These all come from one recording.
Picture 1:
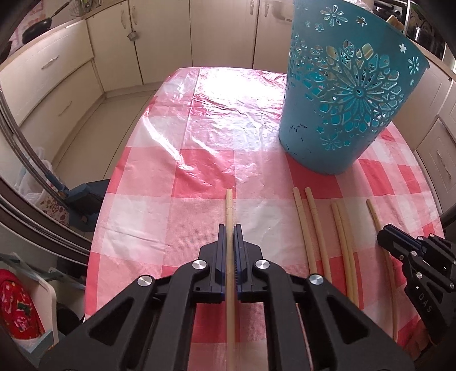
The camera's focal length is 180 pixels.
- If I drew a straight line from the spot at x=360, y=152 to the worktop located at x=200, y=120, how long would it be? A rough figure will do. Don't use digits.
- eighteen centimetres
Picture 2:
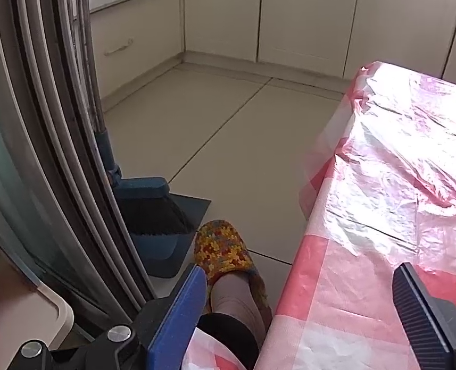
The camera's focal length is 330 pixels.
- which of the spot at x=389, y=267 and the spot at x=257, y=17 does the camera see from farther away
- the spot at x=257, y=17
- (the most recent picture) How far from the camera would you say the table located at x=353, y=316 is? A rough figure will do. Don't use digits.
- fifteen centimetres
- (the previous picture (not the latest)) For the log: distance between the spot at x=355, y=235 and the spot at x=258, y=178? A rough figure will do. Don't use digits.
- eleven centimetres
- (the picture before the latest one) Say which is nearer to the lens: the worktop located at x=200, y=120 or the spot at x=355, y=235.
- the spot at x=355, y=235
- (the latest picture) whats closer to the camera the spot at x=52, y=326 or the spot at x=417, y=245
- the spot at x=417, y=245
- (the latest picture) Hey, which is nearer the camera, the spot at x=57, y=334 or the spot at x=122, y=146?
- the spot at x=57, y=334
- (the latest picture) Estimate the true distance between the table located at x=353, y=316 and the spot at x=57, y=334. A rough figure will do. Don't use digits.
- twenty-four centimetres
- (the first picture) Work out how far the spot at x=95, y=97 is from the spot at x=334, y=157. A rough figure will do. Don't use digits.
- one hundred forty-five centimetres
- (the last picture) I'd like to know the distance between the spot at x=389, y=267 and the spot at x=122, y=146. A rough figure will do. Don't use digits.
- ninety-nine centimetres
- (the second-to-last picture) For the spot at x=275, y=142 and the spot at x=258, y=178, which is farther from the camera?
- the spot at x=275, y=142
